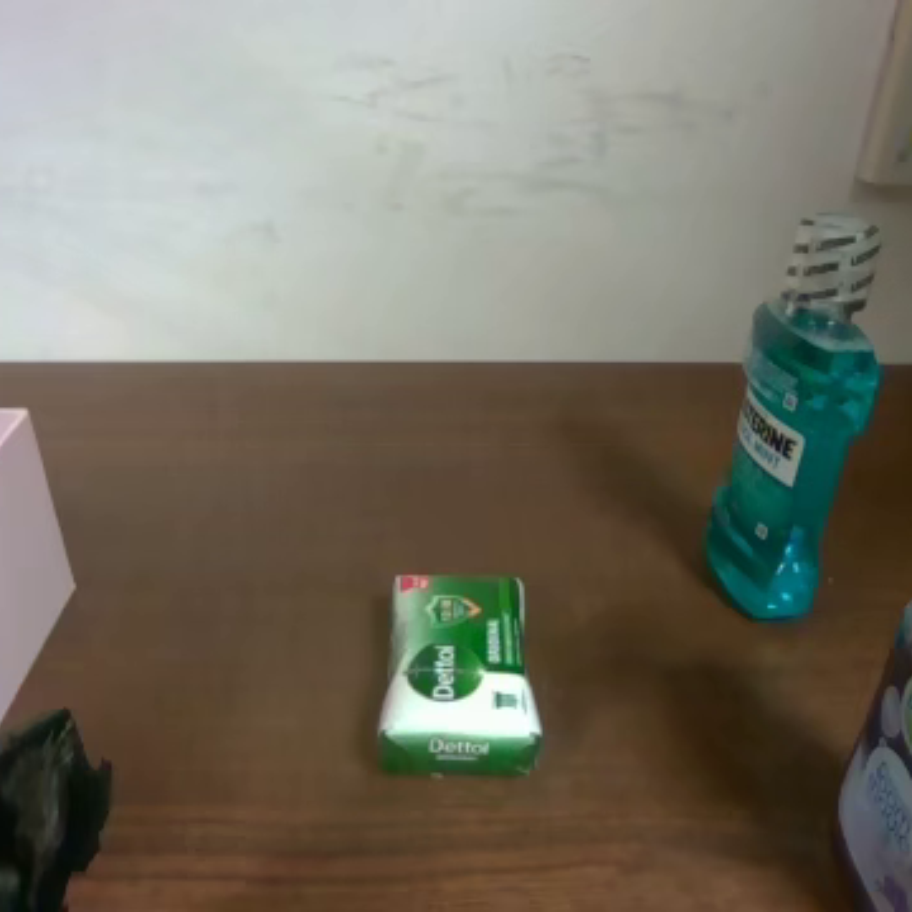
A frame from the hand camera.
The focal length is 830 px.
- Turn this picture upside down. Is the green soap packet located at (457, 730) then on the left or right of the teal mouthwash bottle located at (811, 363)? Return JSON.
- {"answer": "right"}
- Seen from behind a backlit sign showing this photo, does the green soap packet located at (457, 730) appear to the left or right of the teal mouthwash bottle located at (811, 363)? Return JSON.
- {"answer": "right"}
